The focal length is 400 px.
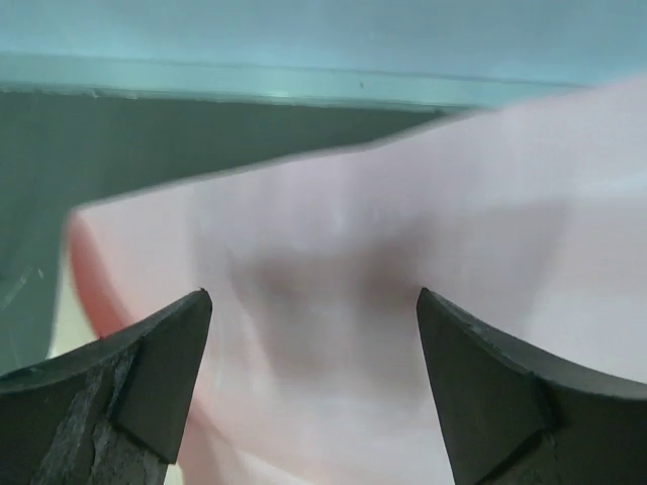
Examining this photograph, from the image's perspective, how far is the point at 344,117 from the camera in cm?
26.6

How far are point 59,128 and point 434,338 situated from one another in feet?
0.888

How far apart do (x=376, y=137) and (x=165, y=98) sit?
0.474ft

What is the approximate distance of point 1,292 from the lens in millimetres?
241

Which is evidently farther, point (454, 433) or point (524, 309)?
point (524, 309)

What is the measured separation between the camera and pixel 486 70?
0.267m

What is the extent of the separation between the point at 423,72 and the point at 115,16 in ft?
0.658

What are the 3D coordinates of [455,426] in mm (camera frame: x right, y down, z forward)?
(37, 51, 110)

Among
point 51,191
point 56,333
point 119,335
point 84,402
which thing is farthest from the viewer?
point 51,191

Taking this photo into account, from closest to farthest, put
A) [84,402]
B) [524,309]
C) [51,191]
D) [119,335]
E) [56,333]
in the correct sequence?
1. [84,402]
2. [119,335]
3. [524,309]
4. [56,333]
5. [51,191]

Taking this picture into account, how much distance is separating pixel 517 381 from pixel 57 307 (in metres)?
0.258

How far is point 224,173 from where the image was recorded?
0.257 meters

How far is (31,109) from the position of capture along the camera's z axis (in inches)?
10.29

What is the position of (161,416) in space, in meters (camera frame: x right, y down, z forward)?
(-0.042, 0.045, 0.103)

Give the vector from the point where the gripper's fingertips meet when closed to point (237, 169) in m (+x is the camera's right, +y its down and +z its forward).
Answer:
(-0.053, -0.070, 0.109)

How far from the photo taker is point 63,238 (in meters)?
0.247

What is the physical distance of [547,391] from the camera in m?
0.067

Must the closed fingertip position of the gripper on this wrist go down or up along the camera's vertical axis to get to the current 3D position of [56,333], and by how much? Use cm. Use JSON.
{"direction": "down", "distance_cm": 3.2}

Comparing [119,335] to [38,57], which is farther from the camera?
[38,57]

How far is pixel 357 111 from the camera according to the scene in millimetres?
267

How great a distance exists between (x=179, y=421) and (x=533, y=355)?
0.320 ft

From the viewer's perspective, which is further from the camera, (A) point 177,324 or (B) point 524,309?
(B) point 524,309

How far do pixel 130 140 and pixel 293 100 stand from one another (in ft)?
0.364

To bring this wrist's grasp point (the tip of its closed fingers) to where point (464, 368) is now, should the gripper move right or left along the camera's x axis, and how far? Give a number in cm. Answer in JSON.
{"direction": "right", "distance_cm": 4.1}

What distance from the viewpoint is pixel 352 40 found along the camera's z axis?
0.830 feet

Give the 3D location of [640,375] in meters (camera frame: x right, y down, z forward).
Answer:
(0.143, 0.058, 0.177)

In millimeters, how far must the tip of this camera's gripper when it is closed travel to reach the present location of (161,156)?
169
